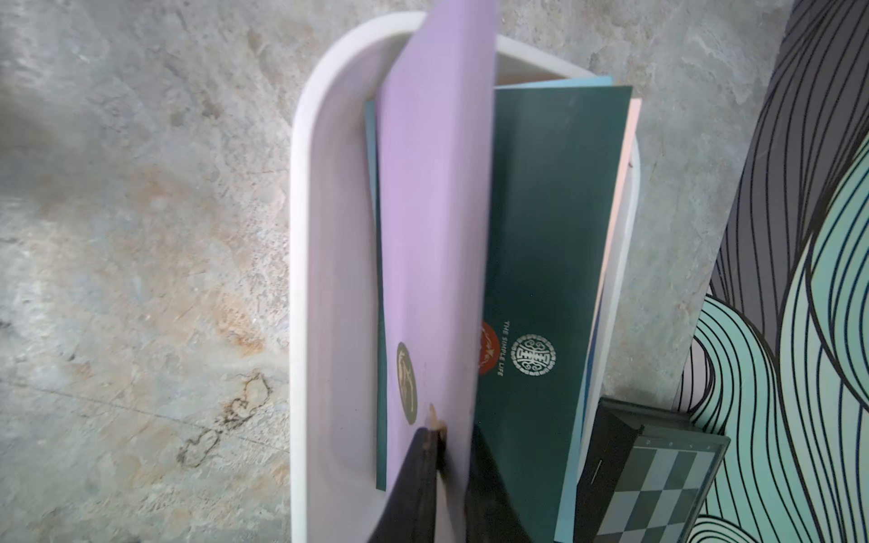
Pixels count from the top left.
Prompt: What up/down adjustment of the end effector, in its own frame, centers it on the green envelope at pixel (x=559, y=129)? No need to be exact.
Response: Shift 8cm up.

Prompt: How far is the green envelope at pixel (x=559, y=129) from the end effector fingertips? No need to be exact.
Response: 10cm in a straight line.

